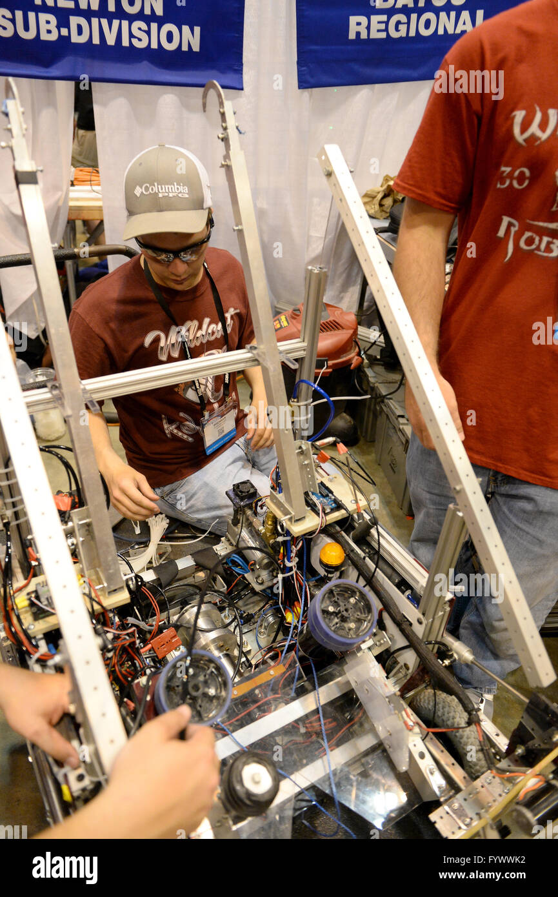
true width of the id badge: 0.082 m
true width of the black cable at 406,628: 0.017 m
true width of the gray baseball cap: 0.175 m
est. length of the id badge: 0.131 m
